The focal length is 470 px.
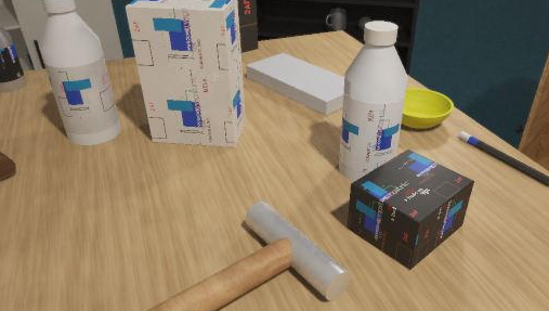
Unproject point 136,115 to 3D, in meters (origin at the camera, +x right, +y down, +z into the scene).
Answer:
(-0.178, -0.052, 0.628)

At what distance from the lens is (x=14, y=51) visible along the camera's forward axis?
68.6 centimetres

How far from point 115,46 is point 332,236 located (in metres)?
1.727

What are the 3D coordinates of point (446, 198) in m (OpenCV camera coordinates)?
(0.144, 0.036, 0.380)

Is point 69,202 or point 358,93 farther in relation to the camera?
point 69,202

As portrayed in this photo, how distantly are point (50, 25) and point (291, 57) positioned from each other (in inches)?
13.56

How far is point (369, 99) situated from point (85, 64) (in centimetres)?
30.7

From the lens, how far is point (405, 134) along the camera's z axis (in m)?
0.571

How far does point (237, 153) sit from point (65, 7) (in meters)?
0.231

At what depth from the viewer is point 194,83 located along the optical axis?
1.699ft

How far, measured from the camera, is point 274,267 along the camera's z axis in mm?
370

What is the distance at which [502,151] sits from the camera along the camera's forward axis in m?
0.535

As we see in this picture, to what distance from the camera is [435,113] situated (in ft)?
1.969

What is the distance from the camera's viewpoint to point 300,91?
0.637 m

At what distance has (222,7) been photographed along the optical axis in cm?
47.8
